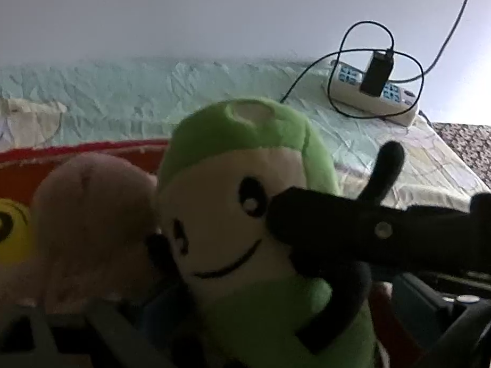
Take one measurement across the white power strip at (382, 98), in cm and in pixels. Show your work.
Actual size ≈ 15.6 cm
Opposite edges: (332, 78), (417, 112)
Size in the image = √((417 − 332)² + (112 − 78)²) = 92 px
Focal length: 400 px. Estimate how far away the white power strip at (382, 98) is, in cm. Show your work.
Depth = focal length × actual size ÷ size in the image = 400 × 15.6 ÷ 92 = 67.8 cm
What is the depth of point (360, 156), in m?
0.545
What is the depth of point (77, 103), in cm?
44.9
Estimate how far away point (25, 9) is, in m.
0.426
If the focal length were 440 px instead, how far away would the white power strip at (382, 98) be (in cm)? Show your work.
Depth = focal length × actual size ÷ size in the image = 440 × 15.6 ÷ 92 = 74.6 cm
